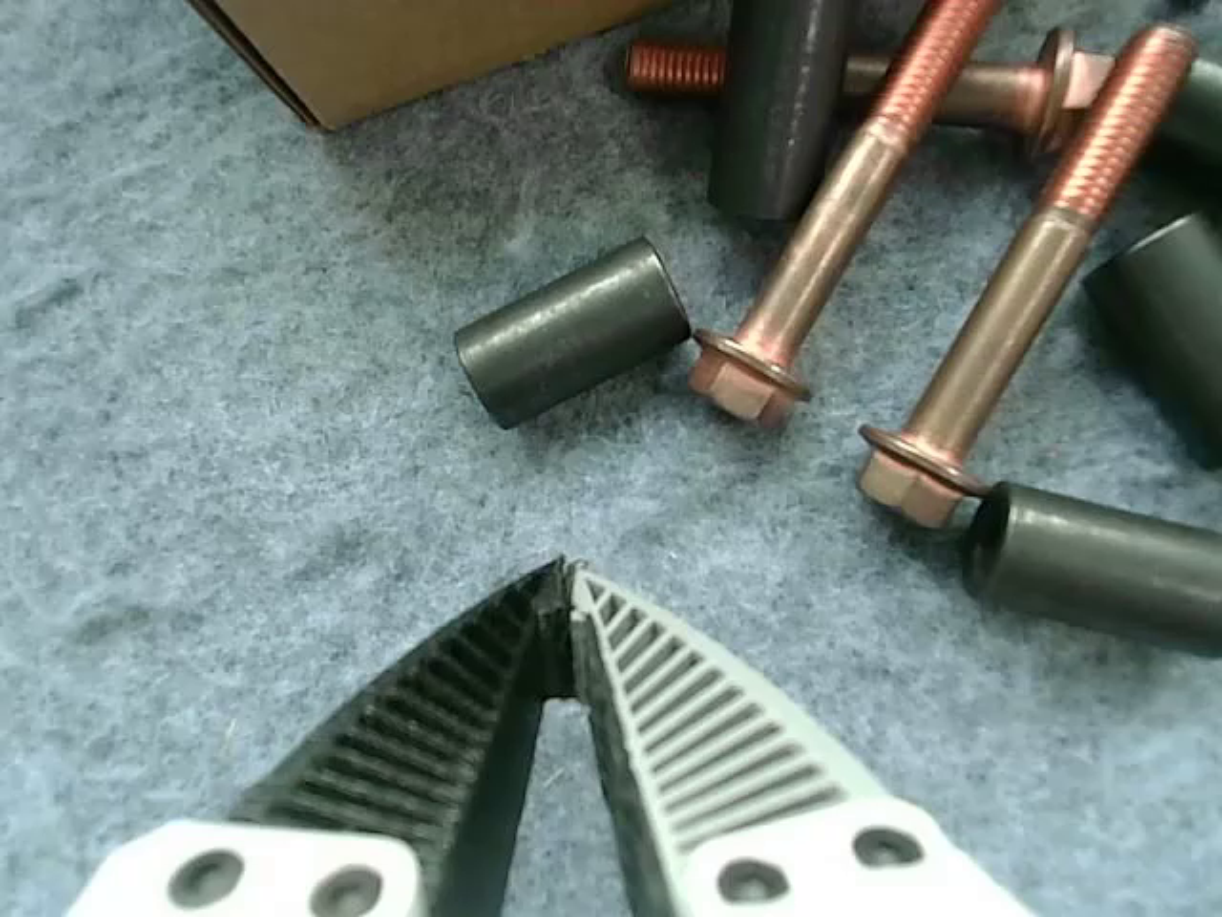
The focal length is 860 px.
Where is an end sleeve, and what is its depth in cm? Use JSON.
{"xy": [1110, 564], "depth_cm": 11.7}
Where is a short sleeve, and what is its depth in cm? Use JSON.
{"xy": [571, 329], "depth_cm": 13.0}
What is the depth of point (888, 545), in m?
0.14
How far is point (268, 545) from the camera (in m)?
0.15
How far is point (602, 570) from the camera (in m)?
0.14
